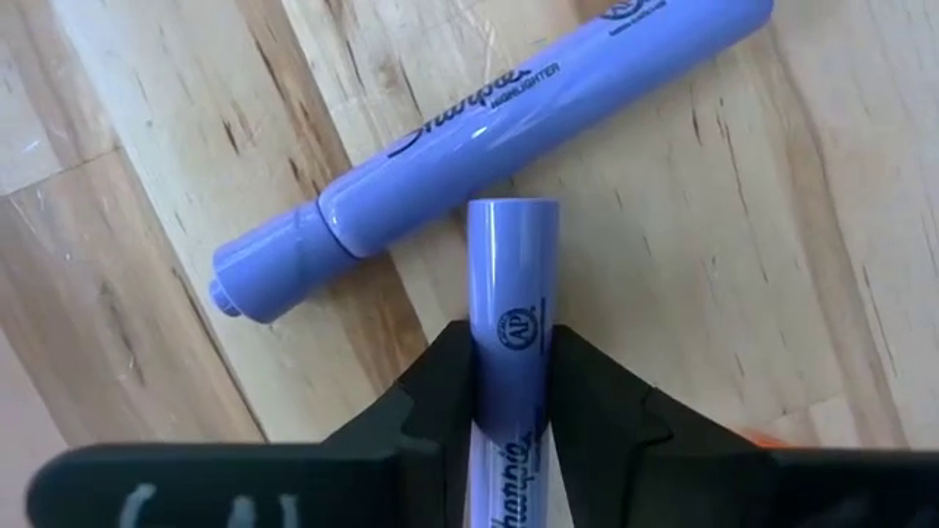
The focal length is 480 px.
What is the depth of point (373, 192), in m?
0.080
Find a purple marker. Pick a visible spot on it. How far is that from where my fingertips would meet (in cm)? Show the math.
Where the fingertips would meet: at (516, 350), depth ≈ 11.0 cm
Purple marker: at (631, 50), depth ≈ 7.7 cm
Ahead = object depth − fingertip depth = 7.7 − 11.0 = -3.3 cm
Right of the fingertips ≈ 1.6 cm
Down from the fingertips ≈ -5.5 cm
Total distance = √(ahead² + right² + down²) = √((-3.3)² + 1.6² + (-5.5)²) = 6.6 cm
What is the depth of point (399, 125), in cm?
9.2
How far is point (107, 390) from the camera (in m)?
0.098
